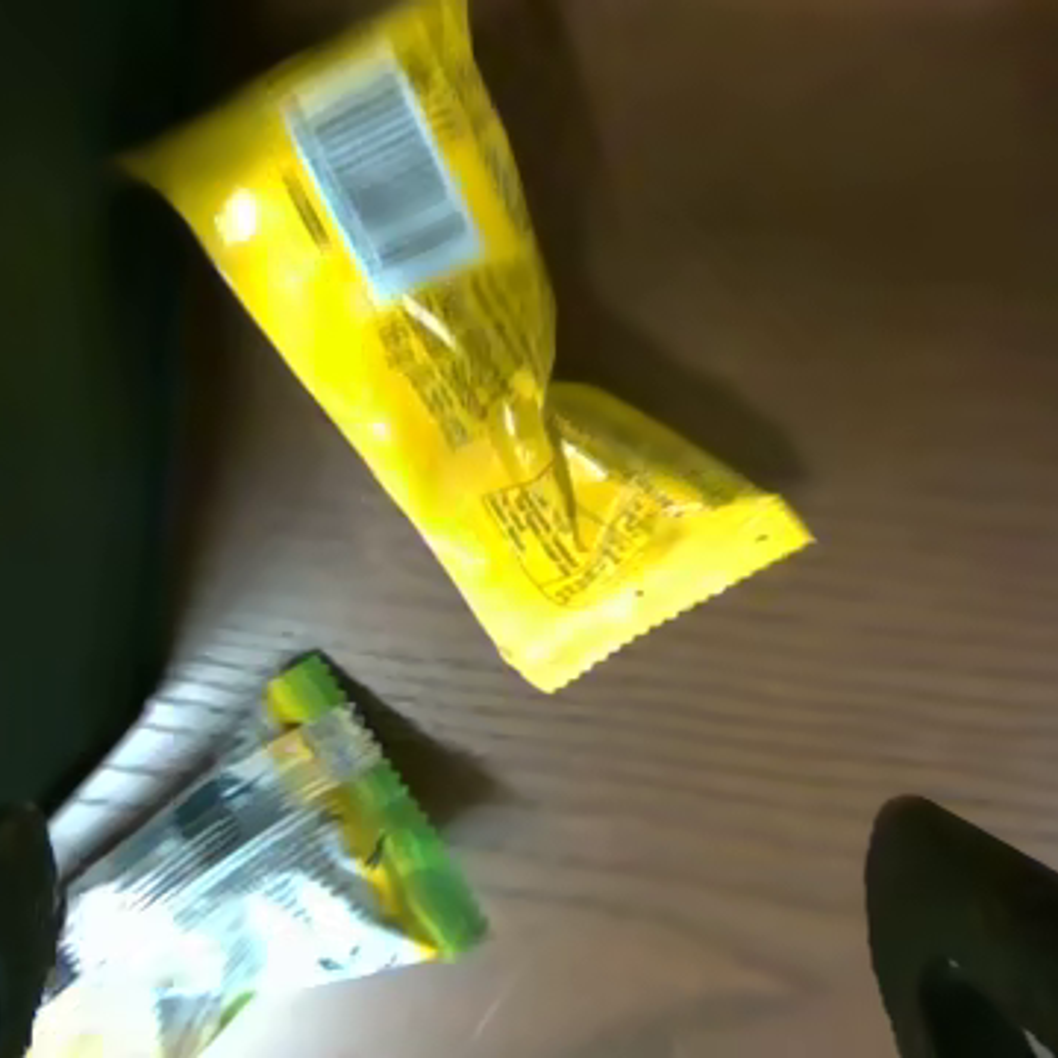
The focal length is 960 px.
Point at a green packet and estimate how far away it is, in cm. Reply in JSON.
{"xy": [265, 886], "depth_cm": 16.3}
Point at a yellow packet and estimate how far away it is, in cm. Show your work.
Pixel: (456, 339)
Edge pixels: (283, 66), (648, 631)
Apparent span = sqrt((648 - 283)^2 + (631 - 66)^2) = 673 px
Real span: about 10.4 cm
Distance from the camera = focal length * real span / apparent span = 960 * 10.4 / 673 = 14.8 cm
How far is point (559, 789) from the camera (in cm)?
18.3
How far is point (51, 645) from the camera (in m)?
0.133
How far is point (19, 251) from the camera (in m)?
0.110
